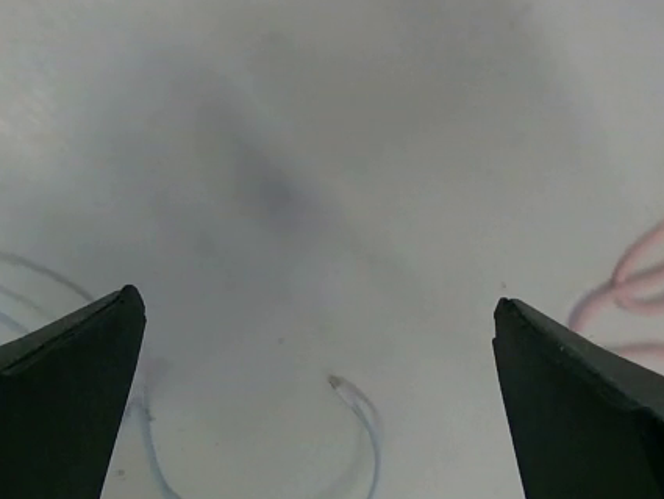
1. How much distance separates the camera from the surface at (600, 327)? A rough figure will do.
around 42 cm
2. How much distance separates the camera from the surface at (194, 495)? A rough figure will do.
around 37 cm
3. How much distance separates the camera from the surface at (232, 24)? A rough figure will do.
around 28 cm
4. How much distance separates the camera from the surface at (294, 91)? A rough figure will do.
around 30 cm
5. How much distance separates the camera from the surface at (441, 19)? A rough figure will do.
around 31 cm
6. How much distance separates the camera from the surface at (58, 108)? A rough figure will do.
around 27 cm
